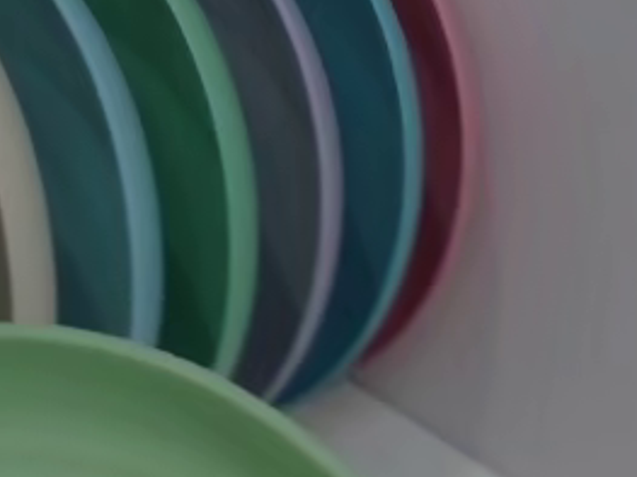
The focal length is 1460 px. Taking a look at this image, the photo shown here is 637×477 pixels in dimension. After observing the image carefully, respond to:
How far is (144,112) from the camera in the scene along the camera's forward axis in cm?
38.7

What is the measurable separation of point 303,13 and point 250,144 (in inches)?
2.01

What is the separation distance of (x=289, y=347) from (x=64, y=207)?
89mm

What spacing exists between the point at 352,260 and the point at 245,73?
0.067m

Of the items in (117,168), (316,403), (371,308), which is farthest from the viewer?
(316,403)

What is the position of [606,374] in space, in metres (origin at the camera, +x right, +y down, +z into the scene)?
(0.090, 0.042, 0.475)

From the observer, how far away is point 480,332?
502mm

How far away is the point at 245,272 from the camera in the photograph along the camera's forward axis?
38.7 cm

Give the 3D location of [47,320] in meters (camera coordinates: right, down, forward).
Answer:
(-0.064, 0.020, 0.343)

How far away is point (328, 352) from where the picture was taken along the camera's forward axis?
45.1cm

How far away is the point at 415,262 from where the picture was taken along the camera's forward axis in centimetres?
46.0

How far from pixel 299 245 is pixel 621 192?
0.105 m

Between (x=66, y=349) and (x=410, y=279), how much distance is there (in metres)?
0.206

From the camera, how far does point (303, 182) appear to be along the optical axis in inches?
16.17

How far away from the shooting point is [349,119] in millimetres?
434

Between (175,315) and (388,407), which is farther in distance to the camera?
(388,407)

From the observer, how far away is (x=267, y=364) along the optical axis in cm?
42.8

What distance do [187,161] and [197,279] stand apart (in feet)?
0.104

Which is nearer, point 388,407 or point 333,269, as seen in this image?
point 333,269

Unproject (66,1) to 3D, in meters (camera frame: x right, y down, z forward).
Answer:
(-0.063, -0.060, 0.364)

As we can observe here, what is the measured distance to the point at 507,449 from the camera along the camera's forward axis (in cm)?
51.1

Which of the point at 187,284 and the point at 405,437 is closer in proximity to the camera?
the point at 187,284

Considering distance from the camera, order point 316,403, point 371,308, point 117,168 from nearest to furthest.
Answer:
point 117,168 → point 371,308 → point 316,403
